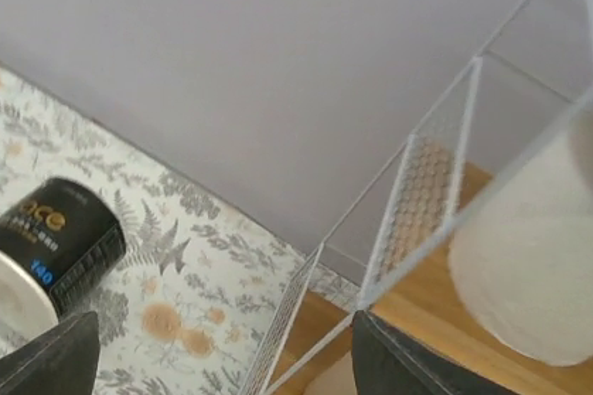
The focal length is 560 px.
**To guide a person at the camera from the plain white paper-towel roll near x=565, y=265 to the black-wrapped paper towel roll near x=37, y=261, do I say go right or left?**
left

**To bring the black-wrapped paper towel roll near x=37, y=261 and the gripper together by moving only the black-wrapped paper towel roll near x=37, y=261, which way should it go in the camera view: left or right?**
right

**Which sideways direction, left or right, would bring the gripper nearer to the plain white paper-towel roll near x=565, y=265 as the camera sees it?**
right

